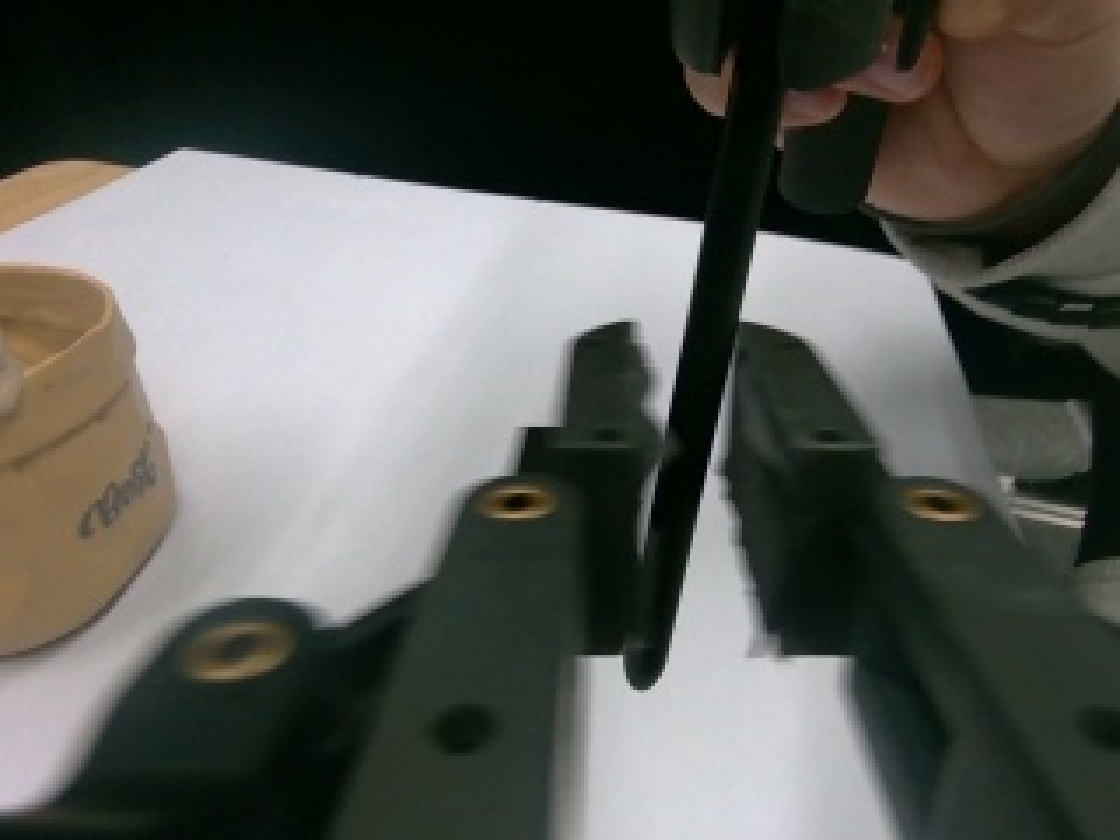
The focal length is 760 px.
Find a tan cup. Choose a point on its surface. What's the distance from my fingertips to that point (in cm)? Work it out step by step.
Where the fingertips would meet: pixel (697, 433), depth ≈ 11.2 cm
Tan cup: pixel (22, 502), depth ≈ 18.4 cm
Forward = object depth - fingertip depth = 18.4 - 11.2 = 7.2 cm
Right of the fingertips ≈ -15.9 cm
Down from the fingertips ≈ 1.8 cm
Distance = sqrt(forward^2 + right^2 + down^2) = sqrt(7.2^2 + (-15.9)^2 + 1.8^2) = 17.5 cm
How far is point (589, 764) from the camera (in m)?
0.197
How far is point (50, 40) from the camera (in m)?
1.005
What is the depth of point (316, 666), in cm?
6.1
